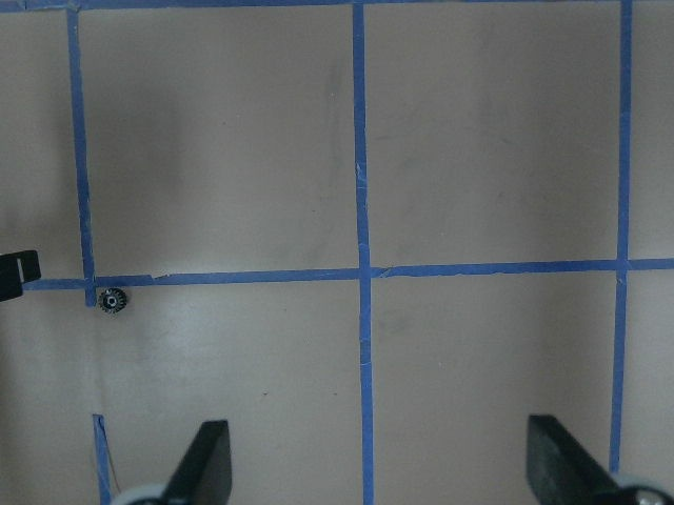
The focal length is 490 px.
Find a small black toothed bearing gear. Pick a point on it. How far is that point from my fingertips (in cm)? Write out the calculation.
Where the fingertips would meet: pixel (376, 432), depth ≈ 16.0 cm
Small black toothed bearing gear: pixel (113, 299), depth ≈ 42.8 cm
Ahead = object depth - fingertip depth = 42.8 - 16.0 = 26.8 cm
Right of the fingertips ≈ -21.3 cm
Down from the fingertips ≈ -1.6 cm
Straight-line distance = √(ahead² + right² + down²) = √(26.8² + (-21.3)² + (-1.6)²) = 34.3 cm
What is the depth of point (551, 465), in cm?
12.8
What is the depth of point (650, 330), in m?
0.46
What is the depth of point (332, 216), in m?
0.44
